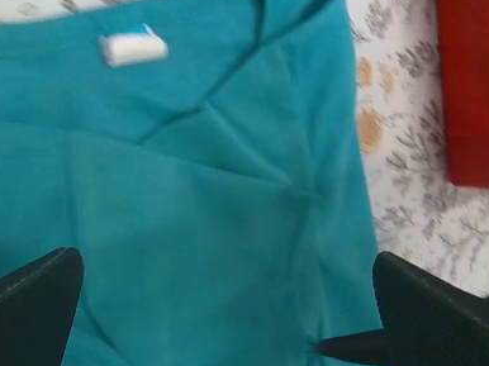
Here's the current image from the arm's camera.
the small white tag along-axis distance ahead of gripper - 0.105 meters.
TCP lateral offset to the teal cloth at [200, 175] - Left: 0.012 meters.
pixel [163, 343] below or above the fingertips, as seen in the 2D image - Below.
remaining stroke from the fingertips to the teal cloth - 0.078 meters.
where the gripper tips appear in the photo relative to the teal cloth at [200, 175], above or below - Below.
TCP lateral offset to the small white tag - Left: 0.039 meters.
